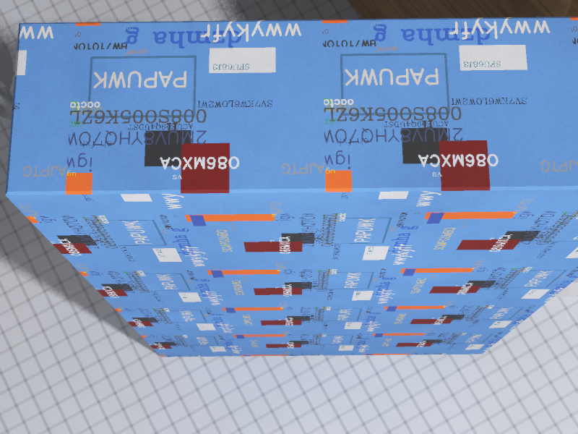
Query: Depth estimate for point (88, 242), please.
Result: Around 309 mm
Query: Is point (272, 189) nearer the camera than point (118, 322), or is it the reverse?
Result: Point (272, 189)
Query: Which is closer: point (383, 365), the box at pixel (305, 177)?
Result: The box at pixel (305, 177)
Query: Could you estimate how far point (528, 292) is from the camera?
Result: Around 389 mm
Query: closest to cam between point (279, 1) and point (558, 157)?
Result: Point (558, 157)
Query: How far is point (272, 189) to the box at pixel (305, 177)?
Result: Around 9 mm
Query: How far are point (88, 242) and point (279, 1) from each other?
Result: Around 349 mm
